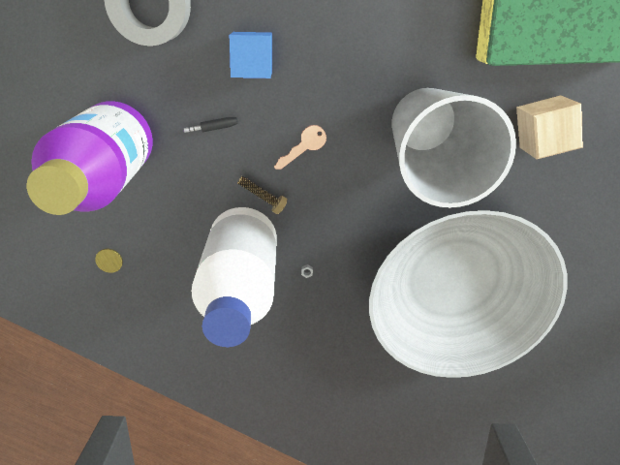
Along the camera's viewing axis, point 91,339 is 18.7 in out.
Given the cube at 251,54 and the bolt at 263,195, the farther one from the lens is the bolt.
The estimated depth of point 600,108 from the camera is 15.6 in.
